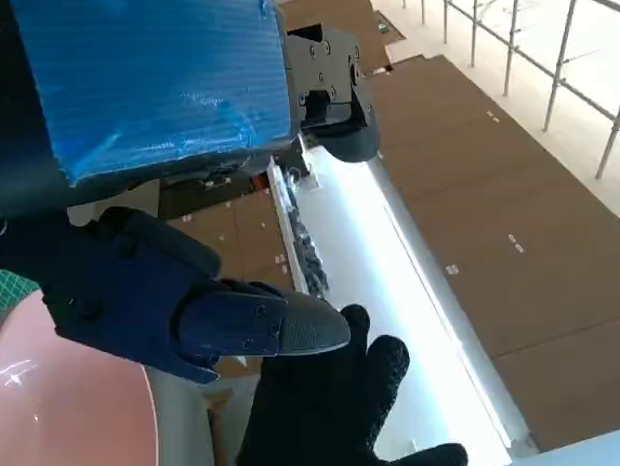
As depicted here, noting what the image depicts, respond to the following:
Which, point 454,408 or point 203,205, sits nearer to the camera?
point 454,408

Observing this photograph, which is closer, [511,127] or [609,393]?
[609,393]

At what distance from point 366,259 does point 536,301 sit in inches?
38.00

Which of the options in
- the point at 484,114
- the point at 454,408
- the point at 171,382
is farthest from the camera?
the point at 484,114

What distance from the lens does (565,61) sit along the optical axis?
2864 millimetres

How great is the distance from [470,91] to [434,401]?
6.322 feet

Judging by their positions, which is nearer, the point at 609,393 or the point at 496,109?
the point at 609,393

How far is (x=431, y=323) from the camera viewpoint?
2.155 meters

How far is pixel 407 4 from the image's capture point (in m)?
4.196

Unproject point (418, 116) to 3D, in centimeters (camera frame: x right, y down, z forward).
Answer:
(69.3, -74.7, 272.0)

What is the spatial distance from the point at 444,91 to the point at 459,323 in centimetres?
163.9

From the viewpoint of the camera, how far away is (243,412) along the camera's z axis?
1.514 m

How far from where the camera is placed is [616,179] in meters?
2.447

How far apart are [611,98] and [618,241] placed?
4.256ft

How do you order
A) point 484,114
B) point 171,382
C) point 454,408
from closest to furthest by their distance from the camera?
point 171,382, point 454,408, point 484,114

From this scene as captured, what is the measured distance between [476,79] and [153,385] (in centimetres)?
314.4

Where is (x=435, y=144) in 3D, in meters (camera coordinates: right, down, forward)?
(0.744, -0.524, 2.522)

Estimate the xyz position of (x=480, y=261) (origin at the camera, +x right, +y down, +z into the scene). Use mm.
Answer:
(783, 131, 1962)

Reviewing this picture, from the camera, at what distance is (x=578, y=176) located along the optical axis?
8.257 feet

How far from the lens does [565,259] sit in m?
1.859

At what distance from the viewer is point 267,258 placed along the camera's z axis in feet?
7.482

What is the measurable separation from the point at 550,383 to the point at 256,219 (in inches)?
64.43

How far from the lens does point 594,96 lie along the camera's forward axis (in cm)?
273.4
